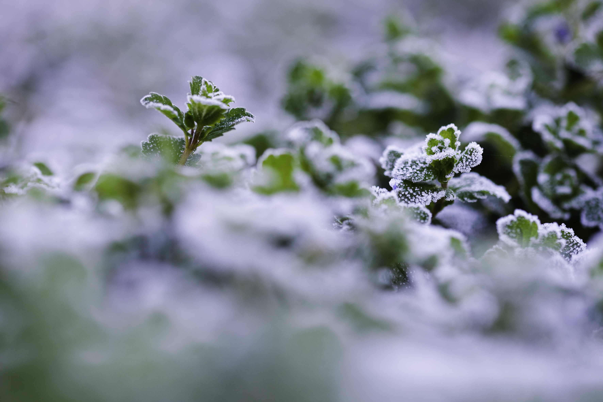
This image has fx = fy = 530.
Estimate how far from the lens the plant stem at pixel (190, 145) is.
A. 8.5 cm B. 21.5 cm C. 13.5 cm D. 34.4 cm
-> C
